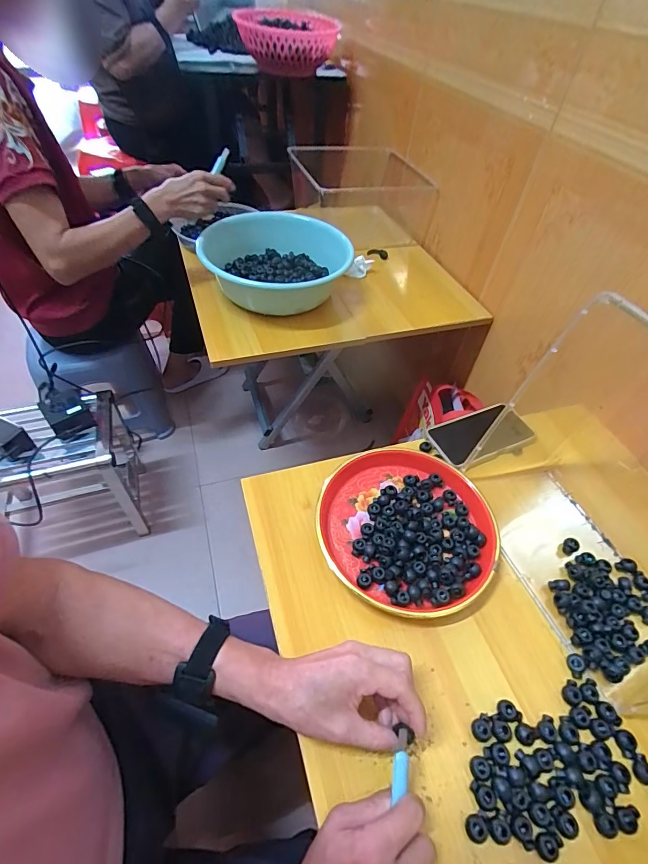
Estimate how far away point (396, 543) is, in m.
0.495
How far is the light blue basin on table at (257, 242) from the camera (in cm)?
84.2
